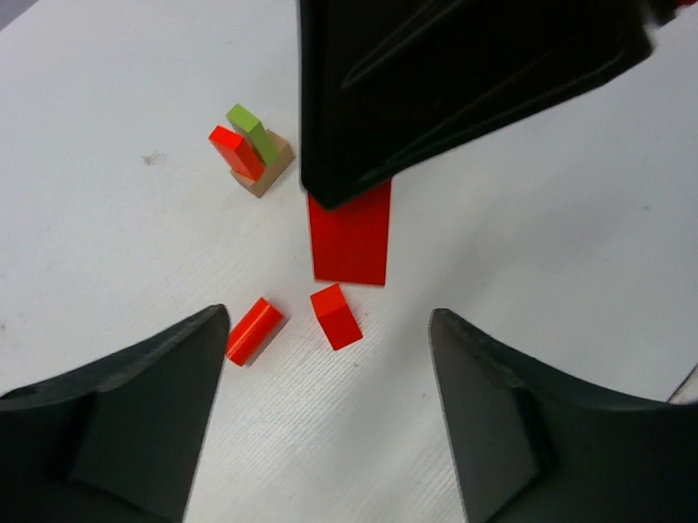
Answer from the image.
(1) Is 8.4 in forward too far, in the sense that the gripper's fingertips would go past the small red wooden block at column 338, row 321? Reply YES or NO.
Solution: YES.
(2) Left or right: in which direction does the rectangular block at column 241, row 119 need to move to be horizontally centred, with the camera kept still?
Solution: right
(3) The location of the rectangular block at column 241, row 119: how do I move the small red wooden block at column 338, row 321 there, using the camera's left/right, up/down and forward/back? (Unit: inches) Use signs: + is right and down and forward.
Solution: [-2.7, -5.8, -0.4]
